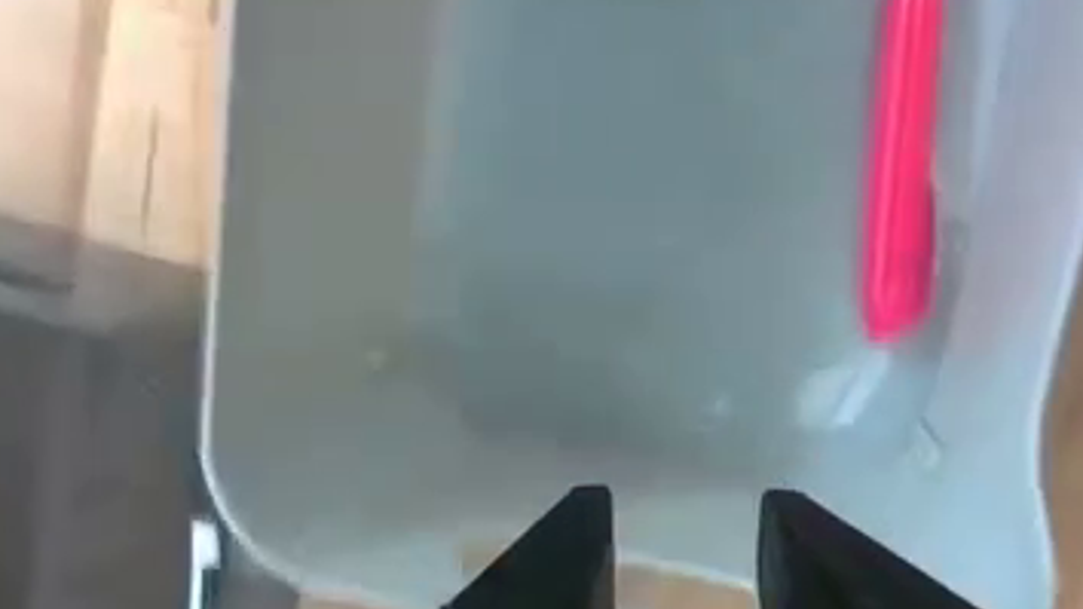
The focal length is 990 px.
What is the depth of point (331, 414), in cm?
20.1
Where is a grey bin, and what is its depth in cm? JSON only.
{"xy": [393, 175], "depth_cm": 21.4}
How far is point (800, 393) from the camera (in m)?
0.221
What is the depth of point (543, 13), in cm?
20.9
